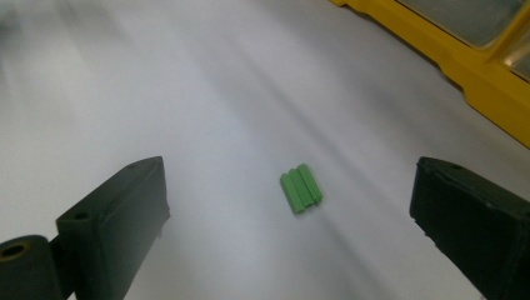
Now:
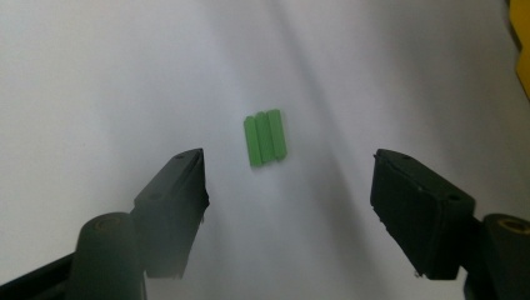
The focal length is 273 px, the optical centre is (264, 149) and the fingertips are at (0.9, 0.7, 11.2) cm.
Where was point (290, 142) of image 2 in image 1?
[322, 188]
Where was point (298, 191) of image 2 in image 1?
[342, 229]
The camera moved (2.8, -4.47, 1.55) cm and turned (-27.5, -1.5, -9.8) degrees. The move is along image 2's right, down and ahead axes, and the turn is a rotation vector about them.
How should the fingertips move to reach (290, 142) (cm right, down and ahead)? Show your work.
Same point in image 1: (322, 188)
Lens distortion: small
Without the rotation = (322, 188) rotated by (27.5, 1.5, 9.8) degrees = (336, 64)
Disparity in y = 64 - 142 = -78 px
Pixels from centre = 64 - 149 = -85 px
Depth = (focal length * move down - pixels from centre * move ahead) / disparity = (273 * (-4.47) - (-85) * 1.55) / (-78) = (-1220.31 - (-131.75)) / (-78) = -1088.56 / (-78) = 14.0 cm
Right of the camera = (x - centre x) * depth / focal length = (290 - 264) * 14.0 / 273 = 1.3 cm
Down from the camera = (y - centre y) * depth / focal length = (142 - 149) * 14.0 / 273 = -0.4 cm
From the fingertips = (right, down, depth) - fingertips = (1.3, -0.4, 14.0) - (0.9, 0.7, 11.2) = (0.4, -1.1, 2.8) cm
Between the fingers? no
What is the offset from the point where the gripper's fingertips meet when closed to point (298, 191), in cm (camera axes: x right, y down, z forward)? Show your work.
Same point in image 1: (342, 229)
Lens distortion: small
Without the rotation = (342, 229) rotated by (27.5, 1.5, 9.8) degrees = (344, 108)
Disparity in y = 108 - 191 = -83 px
Pixels from centre = 108 - 149 = -41 px
Depth = (focal length * move down - pixels from centre * move ahead) / disparity = (273 * (-4.47) - (-41) * 1.55) / (-83) = (-1220.31 - (-63.55)) / (-83) = -1156.76 / (-83) = 13.9 cm
Right of the camera = (x - centre x) * depth / focal length = (298 - 264) * 13.9 / 273 = 1.7 cm
Down from the camera = (y - centre y) * depth / focal length = (191 - 149) * 13.9 / 273 = 2.1 cm
From the fingertips = (right, down, depth) - fingertips = (1.7, 2.1, 13.9) - (0.9, 0.7, 11.2) = (0.8, 1.4, 2.7) cm
Between the fingers? no
